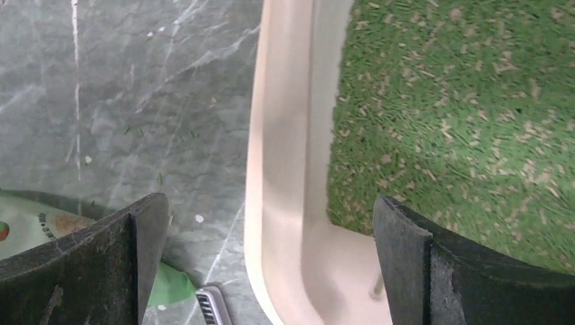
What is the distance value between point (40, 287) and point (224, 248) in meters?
0.242

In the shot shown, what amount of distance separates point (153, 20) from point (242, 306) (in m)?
0.232

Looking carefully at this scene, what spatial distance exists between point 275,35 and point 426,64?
0.109 m

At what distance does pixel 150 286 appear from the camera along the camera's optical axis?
0.134 meters

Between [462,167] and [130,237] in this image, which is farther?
[462,167]

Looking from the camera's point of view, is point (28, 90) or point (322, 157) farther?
point (28, 90)

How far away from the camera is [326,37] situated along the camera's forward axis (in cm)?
24.2

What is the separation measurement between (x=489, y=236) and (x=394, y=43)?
13.5 cm

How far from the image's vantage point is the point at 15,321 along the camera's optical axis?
2.62 inches

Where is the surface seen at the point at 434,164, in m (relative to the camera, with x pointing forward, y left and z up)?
(0.247, -0.092, -0.001)

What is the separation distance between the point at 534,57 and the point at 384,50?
8.4cm

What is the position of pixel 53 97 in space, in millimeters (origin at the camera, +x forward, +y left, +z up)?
(328, 197, 55)

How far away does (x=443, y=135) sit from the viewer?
24.3cm

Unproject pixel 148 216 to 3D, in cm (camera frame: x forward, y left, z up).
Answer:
(13.1, 4.6, -1.8)

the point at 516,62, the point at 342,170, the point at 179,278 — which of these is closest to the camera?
the point at 516,62

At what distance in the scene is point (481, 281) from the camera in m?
0.069

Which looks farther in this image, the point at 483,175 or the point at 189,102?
the point at 189,102

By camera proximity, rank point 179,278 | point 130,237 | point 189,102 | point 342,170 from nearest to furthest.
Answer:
point 130,237 → point 342,170 → point 189,102 → point 179,278

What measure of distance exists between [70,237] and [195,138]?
19.9 cm

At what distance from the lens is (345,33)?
247 mm

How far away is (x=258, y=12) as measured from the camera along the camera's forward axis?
26.5cm

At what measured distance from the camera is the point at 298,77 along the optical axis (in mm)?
177

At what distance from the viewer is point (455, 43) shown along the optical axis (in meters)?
0.230
